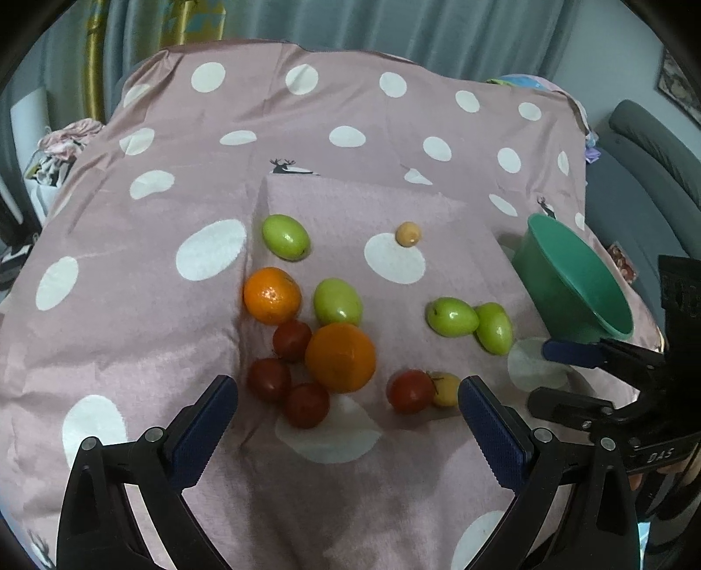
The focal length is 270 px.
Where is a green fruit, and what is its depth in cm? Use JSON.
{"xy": [285, 236], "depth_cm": 22.8}
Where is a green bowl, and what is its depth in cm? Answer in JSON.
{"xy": [578, 297], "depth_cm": 18.8}
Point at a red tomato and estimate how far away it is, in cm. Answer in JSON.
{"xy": [307, 404], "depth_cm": 15.0}
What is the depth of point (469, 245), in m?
0.29
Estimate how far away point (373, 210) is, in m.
0.30
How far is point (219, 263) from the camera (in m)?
0.20
